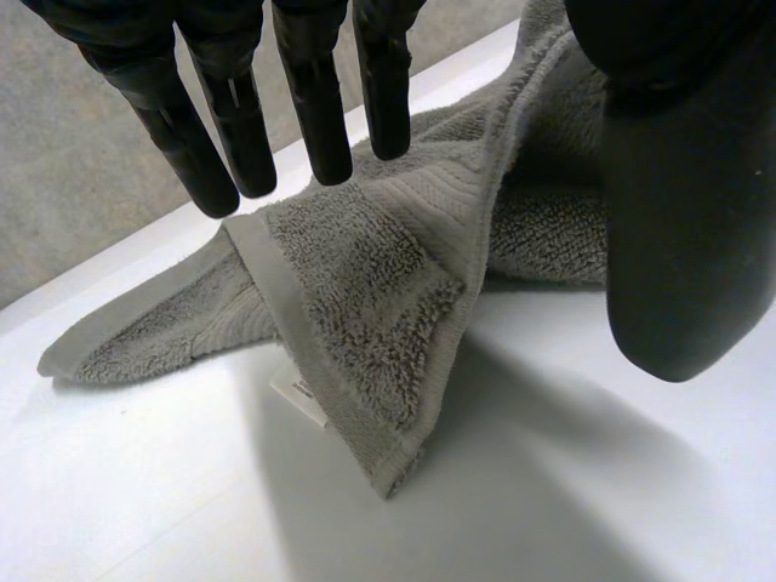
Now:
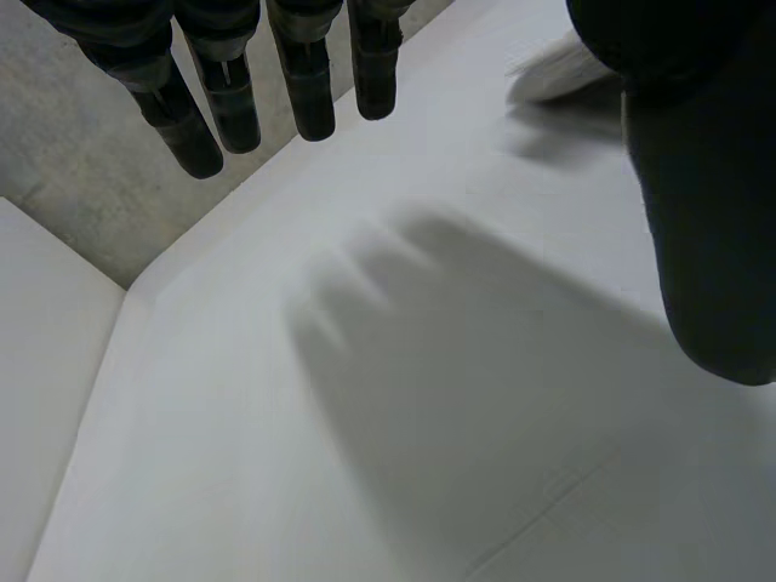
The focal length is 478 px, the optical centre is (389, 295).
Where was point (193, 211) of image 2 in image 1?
[68, 259]
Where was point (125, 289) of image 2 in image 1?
out of view
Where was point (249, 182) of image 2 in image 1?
[128, 240]
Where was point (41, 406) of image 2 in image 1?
out of view
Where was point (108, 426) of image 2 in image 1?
out of view
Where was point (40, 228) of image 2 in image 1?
out of view
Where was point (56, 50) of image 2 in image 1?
out of view
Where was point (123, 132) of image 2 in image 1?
[6, 178]
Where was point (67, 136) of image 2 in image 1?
out of view
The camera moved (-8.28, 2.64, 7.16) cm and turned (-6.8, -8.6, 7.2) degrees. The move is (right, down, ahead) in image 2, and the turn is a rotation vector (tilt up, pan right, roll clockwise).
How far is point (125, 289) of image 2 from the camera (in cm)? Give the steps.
In image 1: out of view, so can't triangulate
Depth by eye ≈ 57.6 cm
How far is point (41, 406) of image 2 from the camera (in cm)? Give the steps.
In image 1: out of view, so can't triangulate
Depth by eye ≈ 33.8 cm
